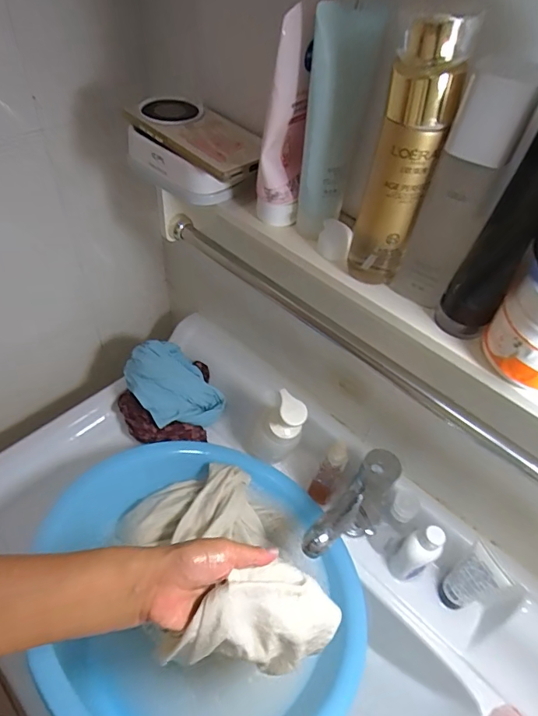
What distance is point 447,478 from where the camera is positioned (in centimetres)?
58.0

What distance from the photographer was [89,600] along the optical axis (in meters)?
0.34

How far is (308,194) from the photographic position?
0.39 metres

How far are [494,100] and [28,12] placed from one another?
0.37m

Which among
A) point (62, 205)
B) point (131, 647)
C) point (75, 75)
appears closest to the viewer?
point (75, 75)

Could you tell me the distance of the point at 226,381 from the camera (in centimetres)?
74.0

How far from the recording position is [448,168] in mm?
286

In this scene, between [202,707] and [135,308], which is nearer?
[202,707]

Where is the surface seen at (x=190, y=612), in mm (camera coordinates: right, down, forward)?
(-65, 209, 373)

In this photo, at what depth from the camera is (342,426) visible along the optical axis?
2.172ft

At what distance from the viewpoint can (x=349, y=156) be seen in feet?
1.22

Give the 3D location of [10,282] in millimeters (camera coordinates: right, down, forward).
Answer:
(-405, -118, 692)

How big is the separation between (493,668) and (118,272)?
0.76 metres

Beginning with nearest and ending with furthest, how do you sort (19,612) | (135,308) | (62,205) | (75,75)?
(19,612) < (75,75) < (62,205) < (135,308)

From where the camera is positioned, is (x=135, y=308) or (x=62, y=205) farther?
(x=135, y=308)

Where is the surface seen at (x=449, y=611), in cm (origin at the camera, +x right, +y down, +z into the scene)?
(22.8, 32.0, 57.9)

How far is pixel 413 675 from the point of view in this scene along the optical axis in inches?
23.88

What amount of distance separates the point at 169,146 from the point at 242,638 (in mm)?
451

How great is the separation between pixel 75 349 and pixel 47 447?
199 millimetres

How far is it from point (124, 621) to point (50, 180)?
53.0 centimetres

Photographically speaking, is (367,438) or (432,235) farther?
(367,438)

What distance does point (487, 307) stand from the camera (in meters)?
0.32

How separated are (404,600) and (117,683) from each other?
0.36 meters
